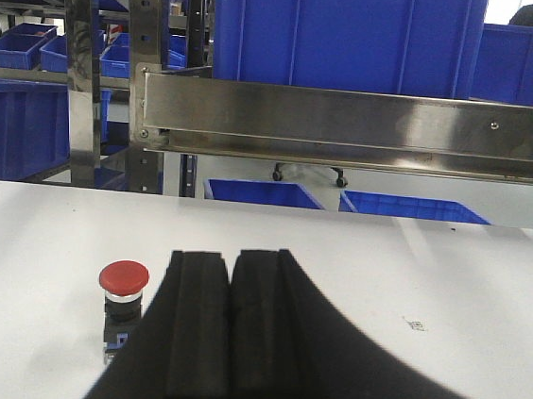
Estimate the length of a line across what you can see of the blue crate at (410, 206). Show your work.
Physical span ≈ 43.6 cm
Edges: (340, 200), (475, 213)
Span in pixels = sqrt((475 - 340)^2 + (213 - 200)^2) = 136 px
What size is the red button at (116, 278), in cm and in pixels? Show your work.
Physical span ≈ 3.7 cm
Edges: (99, 278), (148, 278)
Span in pixels = 148 - 99 = 49 px
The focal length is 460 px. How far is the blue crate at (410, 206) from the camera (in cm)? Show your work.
Distance = focal length * physical span / span in pixels = 460 * 43.6 / 136 = 147.5 cm
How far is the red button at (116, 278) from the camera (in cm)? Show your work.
Distance = focal length * physical span / span in pixels = 460 * 3.7 / 49 = 34.7 cm
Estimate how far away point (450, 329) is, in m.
0.439
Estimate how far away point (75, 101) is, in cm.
70.6
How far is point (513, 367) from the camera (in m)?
0.397
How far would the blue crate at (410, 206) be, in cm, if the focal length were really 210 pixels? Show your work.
Distance = focal length * physical span / span in pixels = 210 * 43.6 / 136 = 67.3 cm
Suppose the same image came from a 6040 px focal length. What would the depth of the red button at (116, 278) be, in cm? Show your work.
Distance = focal length * physical span / span in pixels = 6040 * 3.7 / 49 = 456.1 cm
